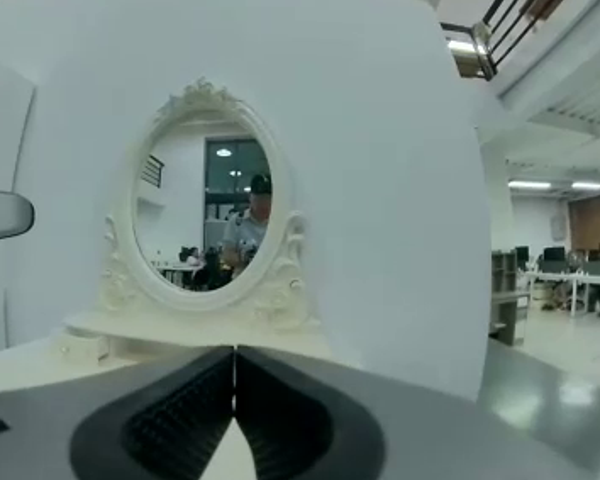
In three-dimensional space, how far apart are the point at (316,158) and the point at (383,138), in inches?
approx 8.2 in

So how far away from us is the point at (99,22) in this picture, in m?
0.659 m or so.

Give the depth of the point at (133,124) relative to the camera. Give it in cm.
Somewhere near 67.1 cm.

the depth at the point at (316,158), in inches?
Maybe 27.1 in.

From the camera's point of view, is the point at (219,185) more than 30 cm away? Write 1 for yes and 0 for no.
1

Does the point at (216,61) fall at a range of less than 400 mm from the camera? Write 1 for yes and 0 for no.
0

